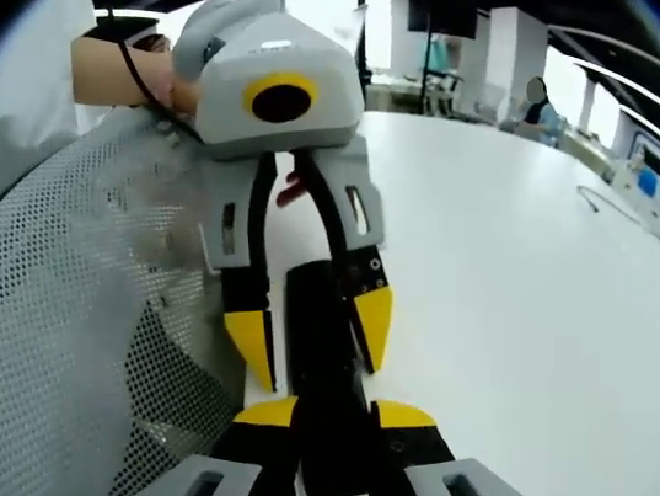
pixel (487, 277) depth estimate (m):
0.19
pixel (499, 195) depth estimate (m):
0.31
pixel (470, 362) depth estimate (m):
0.14
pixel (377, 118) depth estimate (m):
0.60
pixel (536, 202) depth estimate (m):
0.31
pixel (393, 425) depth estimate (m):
0.07
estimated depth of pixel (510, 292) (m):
0.18
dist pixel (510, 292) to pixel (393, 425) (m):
0.17
